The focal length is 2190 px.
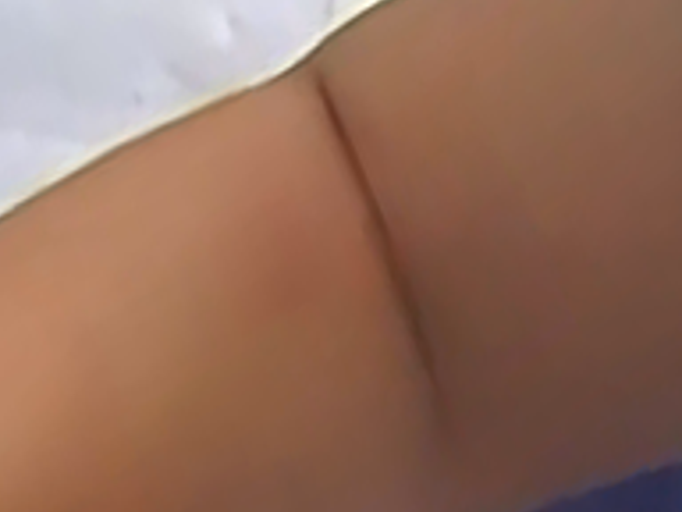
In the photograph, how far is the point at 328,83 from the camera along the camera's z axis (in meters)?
0.376

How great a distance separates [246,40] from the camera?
511 mm

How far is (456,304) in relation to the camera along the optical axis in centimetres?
36.8

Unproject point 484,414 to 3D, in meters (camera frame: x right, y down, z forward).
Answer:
(0.024, 0.026, 0.374)

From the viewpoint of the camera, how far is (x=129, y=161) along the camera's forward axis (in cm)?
37.6

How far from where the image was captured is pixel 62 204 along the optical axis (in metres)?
0.366

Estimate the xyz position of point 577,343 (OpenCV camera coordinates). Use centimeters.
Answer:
(3.9, 1.4, 37.2)

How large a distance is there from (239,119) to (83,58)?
0.130m

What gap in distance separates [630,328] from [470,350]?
1.05 inches

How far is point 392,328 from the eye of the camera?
1.193 ft

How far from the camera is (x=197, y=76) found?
0.501 m

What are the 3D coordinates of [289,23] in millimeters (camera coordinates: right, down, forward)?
(-12, -55, 522)

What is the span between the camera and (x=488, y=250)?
367mm

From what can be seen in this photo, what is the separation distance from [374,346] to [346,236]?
0.062 ft

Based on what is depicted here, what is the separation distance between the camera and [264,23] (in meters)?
0.518
